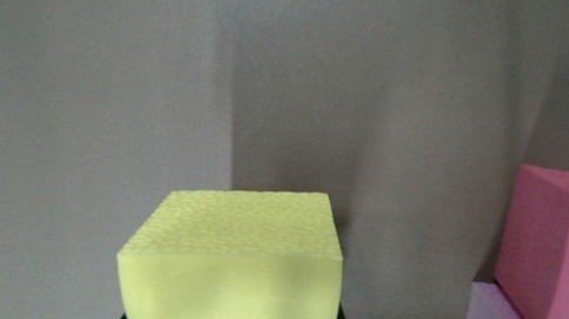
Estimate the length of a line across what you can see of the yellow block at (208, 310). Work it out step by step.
Actual size ~ 5.9 cm
Edges: (125, 310), (337, 310)
Apparent size = 337 - 125 = 212 px
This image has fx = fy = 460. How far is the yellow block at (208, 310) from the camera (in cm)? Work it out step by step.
Distance from the camera = focal length * actual size / apparent size = 460 * 5.9 / 212 = 12.8 cm
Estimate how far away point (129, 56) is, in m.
0.227
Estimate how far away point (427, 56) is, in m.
0.215
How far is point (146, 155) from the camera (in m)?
0.236
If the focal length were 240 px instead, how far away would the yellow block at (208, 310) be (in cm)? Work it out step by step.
Distance from the camera = focal length * actual size / apparent size = 240 * 5.9 / 212 = 6.7 cm
